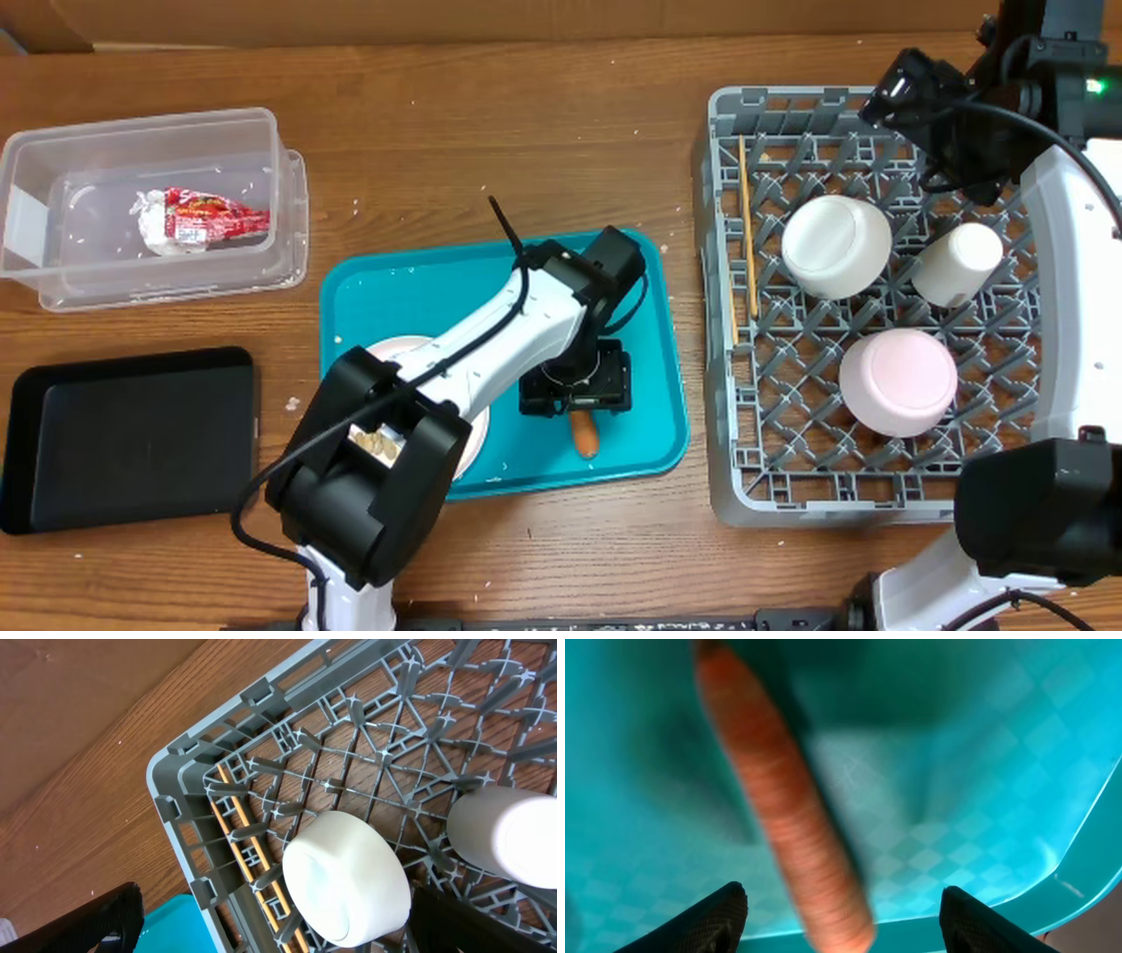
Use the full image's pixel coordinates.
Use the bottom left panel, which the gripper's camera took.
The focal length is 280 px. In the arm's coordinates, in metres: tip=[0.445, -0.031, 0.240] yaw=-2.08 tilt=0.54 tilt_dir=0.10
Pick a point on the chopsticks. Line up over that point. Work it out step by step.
Chopsticks: pixel (259, 850)
Spot straight below the gripper: (331, 841)
Gap right in the picture: about -0.095 m
Gap up in the picture: about -0.028 m
Picture right, in the arm's axes = (cos(yaw), sin(yaw)) = (cos(-2.08), sin(-2.08)) = (-0.487, -0.873)
Picture up, in the arm's axes = (-sin(yaw), cos(yaw)) = (0.873, -0.487)
Move = gap right * picture right + gap up * picture up = -0.095 * (-0.487, -0.873) + (-0.028) * (0.873, -0.487) = (0.022, 0.097) m
Target = tip + move = (0.445, -0.031) + (0.022, 0.097) = (0.467, 0.066) m
Distance to move = sqrt(0.022^2 + 0.097^2) = 0.099 m
Lined up already (within 0.02 m)? 0.099 >= 0.02, so no
